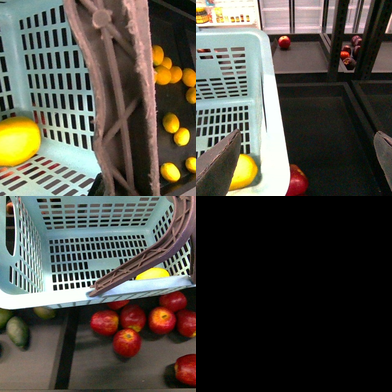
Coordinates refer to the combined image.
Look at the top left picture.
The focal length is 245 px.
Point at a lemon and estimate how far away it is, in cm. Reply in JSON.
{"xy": [10, 141], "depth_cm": 30.1}
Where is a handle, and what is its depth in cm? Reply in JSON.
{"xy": [111, 100], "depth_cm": 6.8}
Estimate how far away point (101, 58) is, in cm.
6.7
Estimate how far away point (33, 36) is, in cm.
30.5
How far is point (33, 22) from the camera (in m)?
0.297
